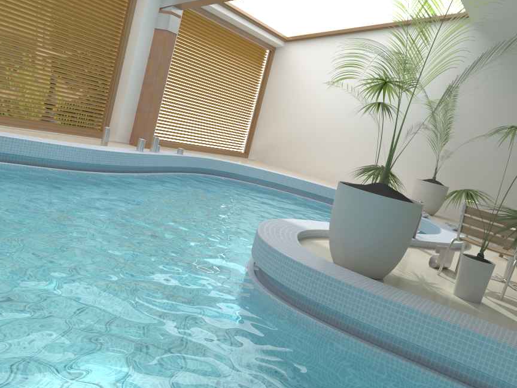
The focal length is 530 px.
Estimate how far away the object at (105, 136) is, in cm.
848.0
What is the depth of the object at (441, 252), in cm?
520.3
